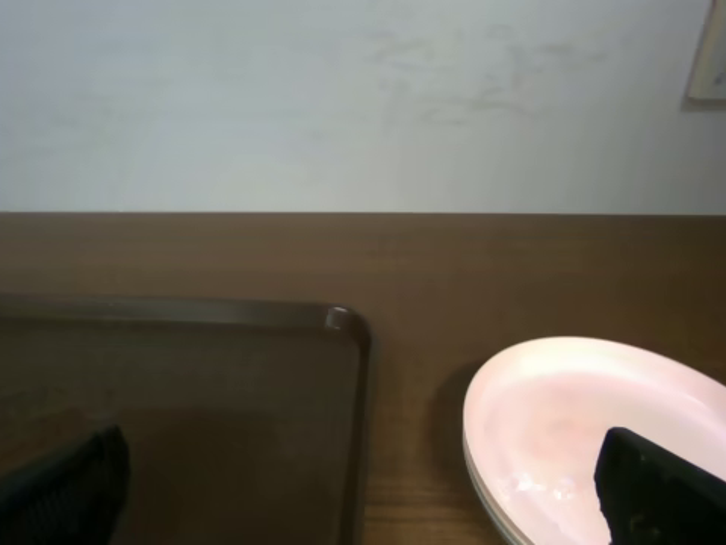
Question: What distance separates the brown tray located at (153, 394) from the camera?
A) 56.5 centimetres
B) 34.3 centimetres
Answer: B)

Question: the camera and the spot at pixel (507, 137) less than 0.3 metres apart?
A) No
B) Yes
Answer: A)

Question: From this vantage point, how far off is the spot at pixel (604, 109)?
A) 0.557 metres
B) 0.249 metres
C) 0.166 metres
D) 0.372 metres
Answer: A)

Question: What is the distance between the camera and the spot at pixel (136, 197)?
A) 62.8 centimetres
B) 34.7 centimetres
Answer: A)

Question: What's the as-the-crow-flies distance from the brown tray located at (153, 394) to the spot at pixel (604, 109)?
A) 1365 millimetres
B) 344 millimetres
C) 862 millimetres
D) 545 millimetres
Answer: D)

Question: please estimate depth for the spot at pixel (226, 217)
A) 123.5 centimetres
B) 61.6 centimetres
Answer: B)

